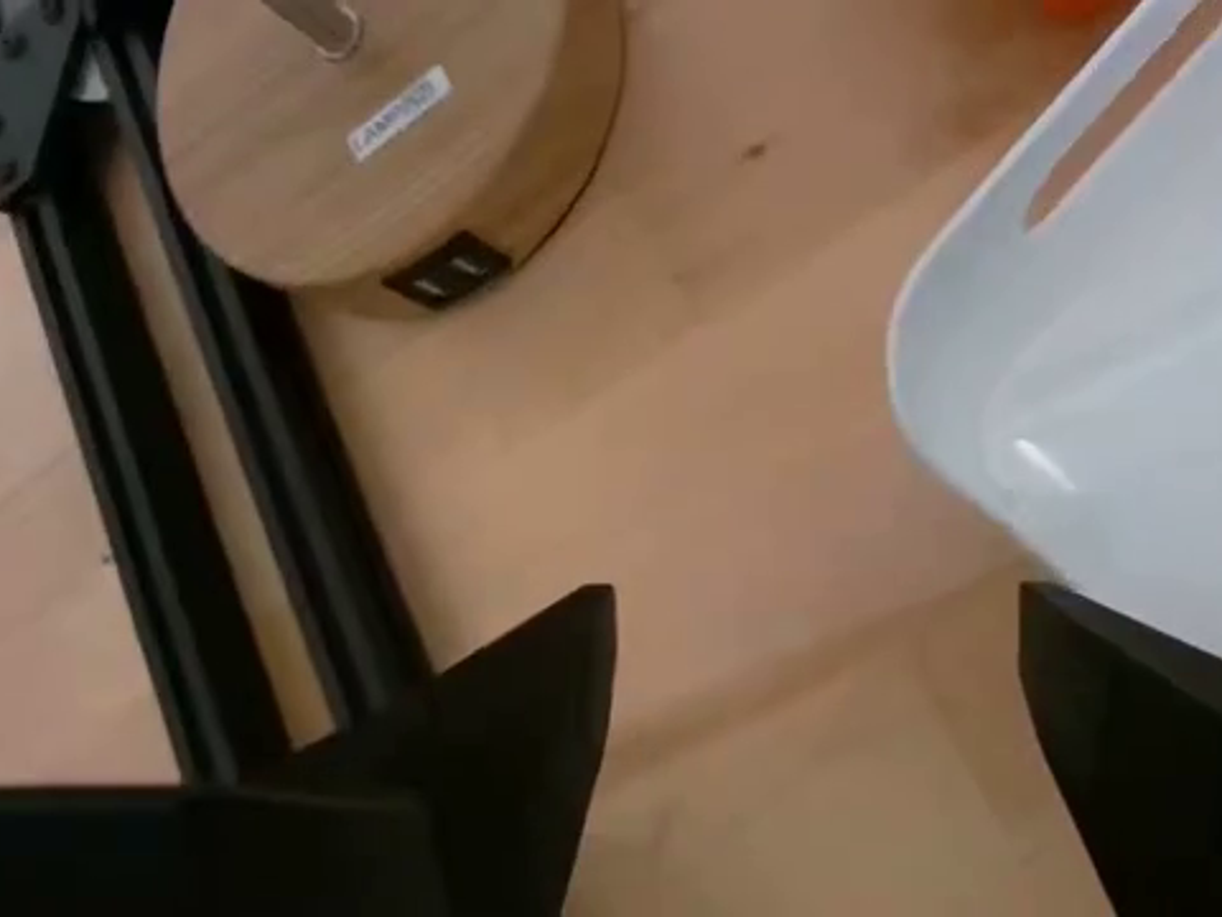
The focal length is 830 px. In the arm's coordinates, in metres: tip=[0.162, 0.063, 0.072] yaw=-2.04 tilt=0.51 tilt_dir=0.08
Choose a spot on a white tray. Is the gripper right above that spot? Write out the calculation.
White tray: pixel (1218, 368)
Where the gripper would land: (885, 579)
Offset right in the image ≈ 0.070 m
Offset up in the image ≈ 0.044 m
Image right, in the arm's axes = (cos(yaw), sin(yaw)) = (cos(-2.04), sin(-2.04)) = (-0.452, -0.892)
Image up, in the arm's axes = (-sin(yaw), cos(yaw)) = (0.892, -0.452)
Move = offset right * image right + offset up * image up = 0.070 * (-0.452, -0.892) + 0.044 * (0.892, -0.452) = (0.008, -0.082) m
New position = tip + move = (0.162, 0.063) + (0.008, -0.082) = (0.170, -0.019) m
Length of the move = sqrt(0.008^2 + (-0.082)^2) = 0.082 m
Lined up (within 0.02 m)? 0.082 >= 0.02, so no
